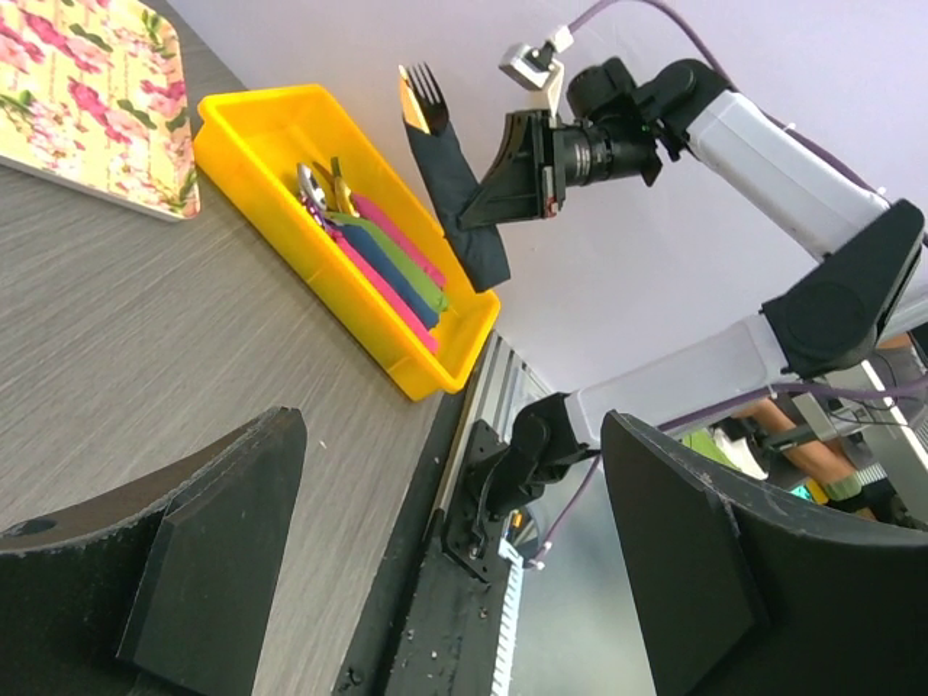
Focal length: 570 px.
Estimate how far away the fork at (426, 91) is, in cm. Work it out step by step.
Real size: about 6.0 cm
Endpoints: (415, 66), (443, 129)
Size in pixels = sqrt((443 - 415)^2 + (129 - 66)^2) = 69 px
Depth = focal length * real size / size in pixels = 570 * 6.0 / 69 = 49.6 cm
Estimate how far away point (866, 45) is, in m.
0.603
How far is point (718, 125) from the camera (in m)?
0.493
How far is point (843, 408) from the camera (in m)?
0.956
